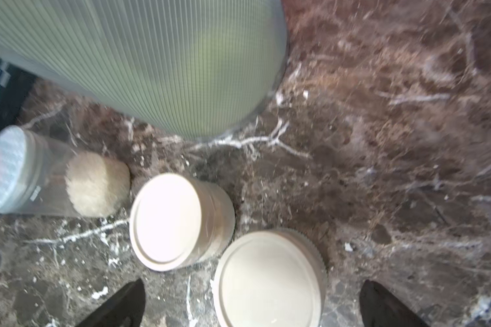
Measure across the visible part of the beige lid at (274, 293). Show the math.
True size ≈ 8.0 cm
Edges: (213, 293), (324, 293)
Apparent size = 324 - 213 = 111 px
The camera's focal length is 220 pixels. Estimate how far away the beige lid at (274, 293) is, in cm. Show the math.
Distance from the camera = focal length * true size / apparent size = 220 * 8.0 / 111 = 15.9 cm
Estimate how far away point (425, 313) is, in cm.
17.8
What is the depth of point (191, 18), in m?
0.137
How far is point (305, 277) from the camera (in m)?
0.146
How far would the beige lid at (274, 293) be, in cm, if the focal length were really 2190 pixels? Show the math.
Distance from the camera = focal length * true size / apparent size = 2190 * 8.0 / 111 = 157.8 cm
